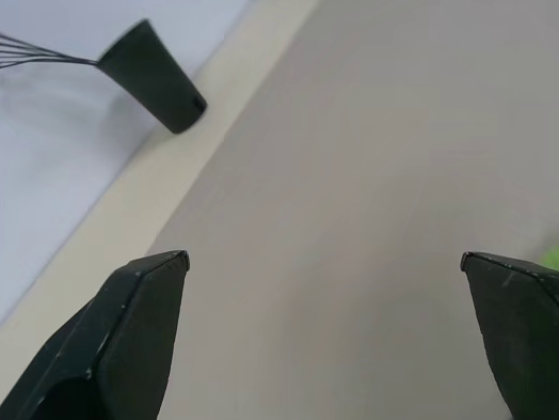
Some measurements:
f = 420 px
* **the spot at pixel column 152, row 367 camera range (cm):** 7.5
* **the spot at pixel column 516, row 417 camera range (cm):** 7.6
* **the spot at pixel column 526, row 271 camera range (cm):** 7.7
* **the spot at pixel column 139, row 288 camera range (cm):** 7.4
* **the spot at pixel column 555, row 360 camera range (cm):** 6.7
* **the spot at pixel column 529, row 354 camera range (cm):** 7.4
